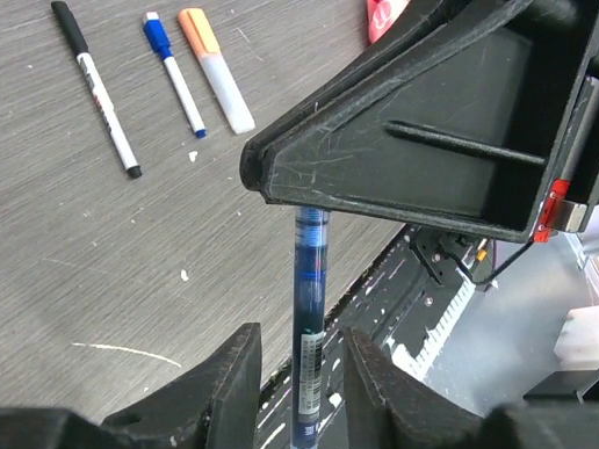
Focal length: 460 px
If a printer prints this photo starting from its bottom edge, which of the orange-ended pen at (194, 22) or the blue-ended pen at (310, 250) gets printed first? The blue-ended pen
If a push sent the black-ended pen at (67, 23) sliding toward the blue-ended pen at (310, 250), which direction would it head from the camera's viewpoint, right or left? Right
From which side of the photo should a sideways-moving cover start so that the blue-ended pen at (310, 250) stays visible longer than the orange-ended pen at (194, 22), right or left? Left
Suppose the black-ended pen at (67, 23) moved straight down the image without any sideways drift. Would it end up in the right half of the frame? No
In a y-up frame laid over the photo, is the y component of the offset vector from the blue-ended pen at (310, 250) toward the orange-ended pen at (194, 22) negative or positive? Positive
With a depth crop keeping only points closer than some threshold, which of the black-ended pen at (67, 23) or the blue-ended pen at (310, 250) could be kept while the other is removed? The blue-ended pen
